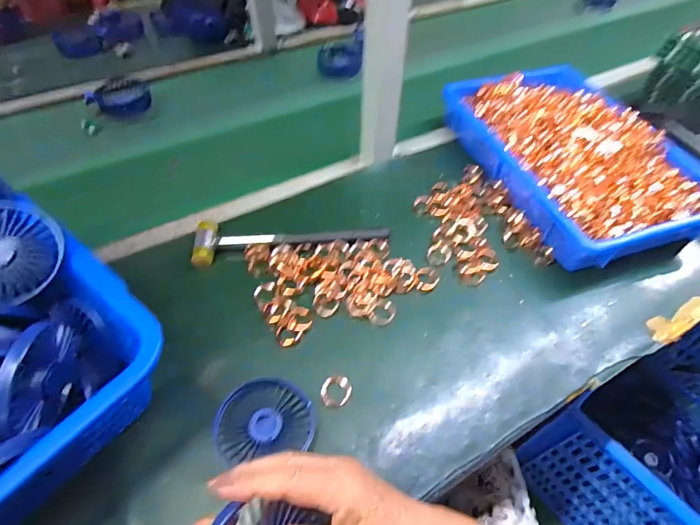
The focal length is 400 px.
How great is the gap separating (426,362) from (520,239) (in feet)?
0.71

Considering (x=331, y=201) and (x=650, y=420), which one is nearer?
(x=331, y=201)

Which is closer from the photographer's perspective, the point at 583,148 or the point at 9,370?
the point at 9,370

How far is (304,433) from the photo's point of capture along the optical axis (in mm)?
364

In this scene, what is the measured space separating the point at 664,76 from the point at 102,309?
0.87 metres

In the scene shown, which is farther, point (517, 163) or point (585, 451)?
point (585, 451)

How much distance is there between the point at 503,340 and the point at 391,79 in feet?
1.16

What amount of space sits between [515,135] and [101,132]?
681 millimetres

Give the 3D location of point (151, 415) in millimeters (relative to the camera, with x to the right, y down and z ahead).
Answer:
(-185, 144, 376)

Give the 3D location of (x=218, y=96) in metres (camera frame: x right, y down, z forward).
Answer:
(-0.257, -0.325, 0.785)

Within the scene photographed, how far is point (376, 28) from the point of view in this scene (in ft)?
1.56

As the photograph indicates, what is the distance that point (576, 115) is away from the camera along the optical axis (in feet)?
1.82

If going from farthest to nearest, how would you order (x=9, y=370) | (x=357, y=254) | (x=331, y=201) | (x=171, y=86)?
1. (x=171, y=86)
2. (x=331, y=201)
3. (x=357, y=254)
4. (x=9, y=370)

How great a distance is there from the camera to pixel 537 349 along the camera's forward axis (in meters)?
0.42

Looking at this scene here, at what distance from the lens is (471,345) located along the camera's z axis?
430 millimetres

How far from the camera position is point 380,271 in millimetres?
473

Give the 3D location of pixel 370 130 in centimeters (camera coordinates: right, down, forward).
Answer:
(3.0, -19.1, 57.6)

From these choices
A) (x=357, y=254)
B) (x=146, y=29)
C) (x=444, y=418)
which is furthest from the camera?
(x=146, y=29)

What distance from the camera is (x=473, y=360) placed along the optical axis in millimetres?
420

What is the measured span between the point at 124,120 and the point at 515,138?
25.76 inches

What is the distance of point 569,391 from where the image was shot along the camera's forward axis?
1.317 feet

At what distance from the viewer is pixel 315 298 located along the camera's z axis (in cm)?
45.3

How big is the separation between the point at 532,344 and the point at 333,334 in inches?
8.52
